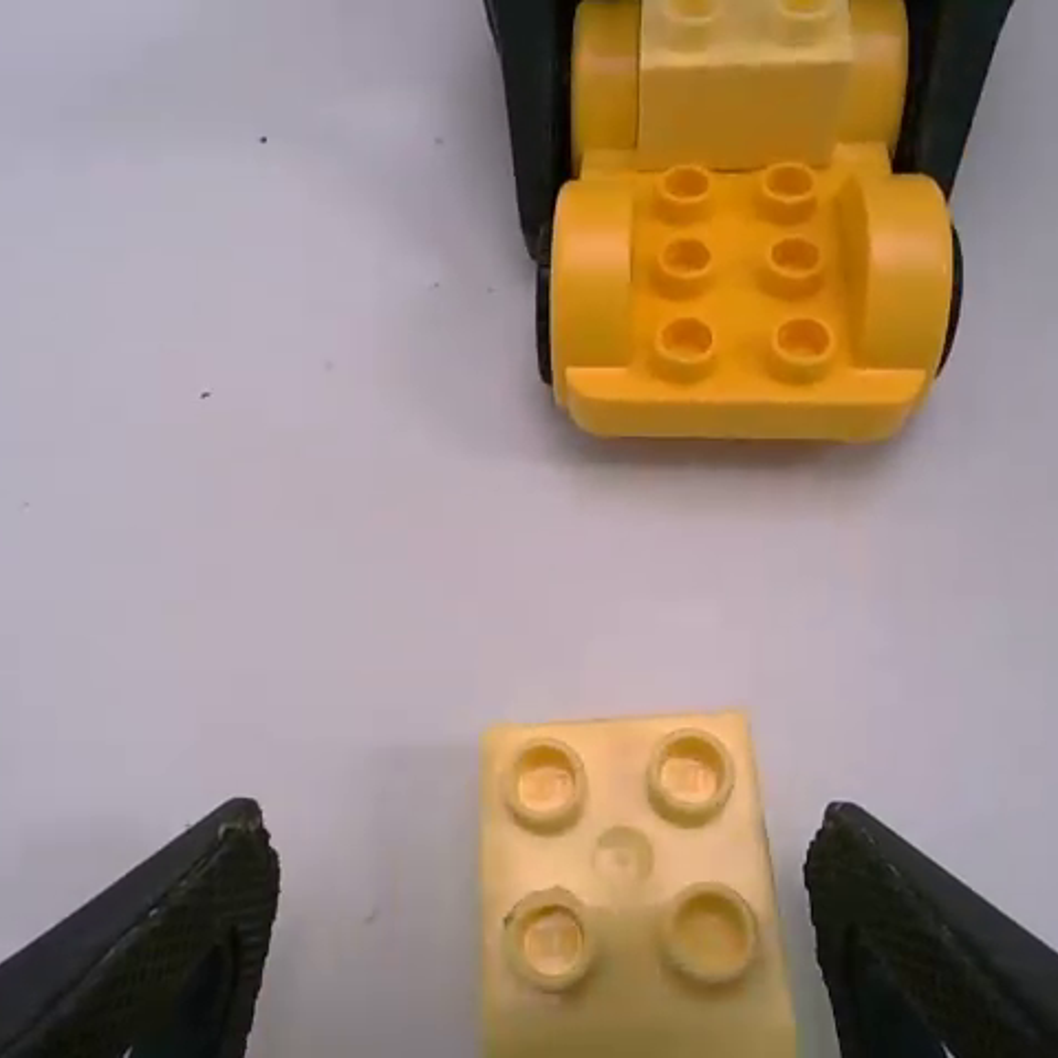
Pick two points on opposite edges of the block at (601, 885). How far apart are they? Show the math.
True size ≈ 3.1 cm
Opposite edges: (482, 887), (773, 883)
Size in the image = √((773 − 482)² + (887 − 883)²) = 291 px
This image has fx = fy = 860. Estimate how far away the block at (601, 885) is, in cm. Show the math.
Distance from the camera = focal length × true size ÷ size in the image = 860 × 3.1 ÷ 291 = 9.2 cm
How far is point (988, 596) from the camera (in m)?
0.128
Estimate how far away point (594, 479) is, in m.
0.143
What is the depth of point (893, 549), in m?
0.132
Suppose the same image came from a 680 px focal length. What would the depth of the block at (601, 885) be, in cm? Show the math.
Distance from the camera = focal length × true size ÷ size in the image = 680 × 3.1 ÷ 291 = 7.2 cm
